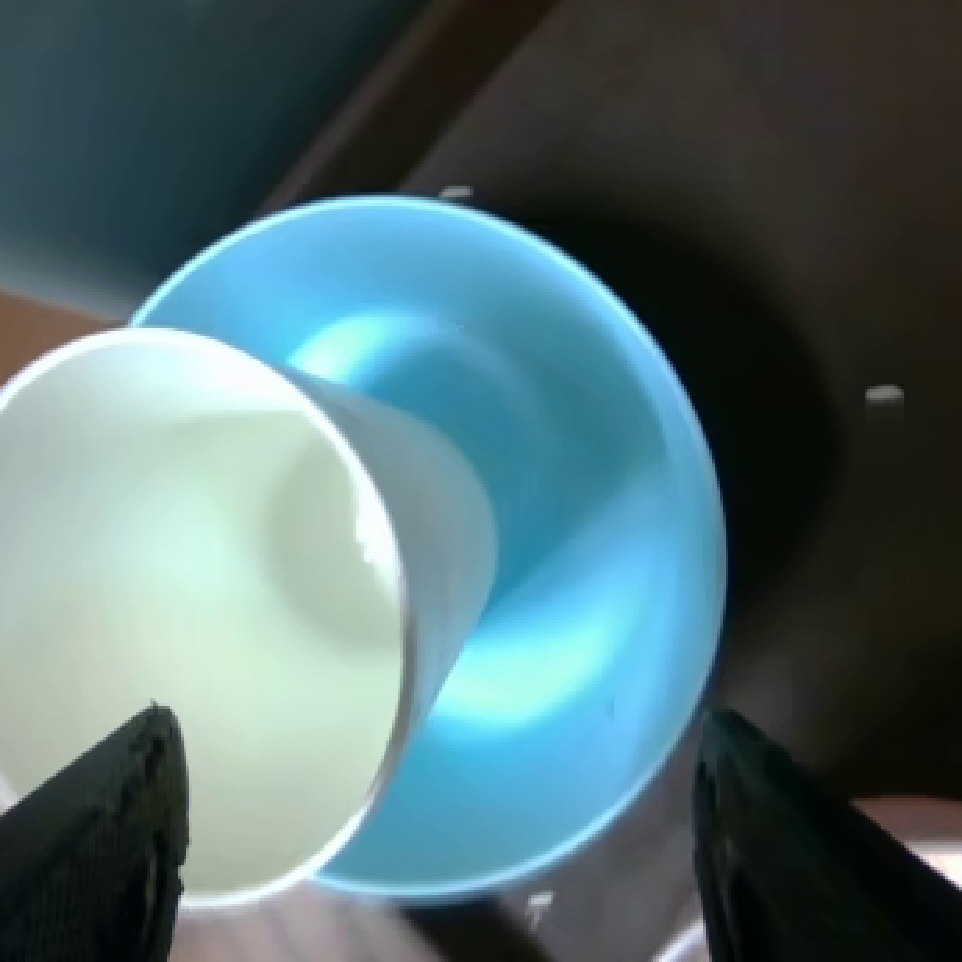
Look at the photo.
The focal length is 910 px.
Viewed through the wrist-mounted camera, the blue bowl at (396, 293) is displaced vertically from the gripper's boresight by 0.027 metres up.
The along-axis distance from the fingertips to the blue bowl works out to 0.104 metres.
The sideways correction needed to align the end effector with the blue bowl is 0.007 metres to the left.
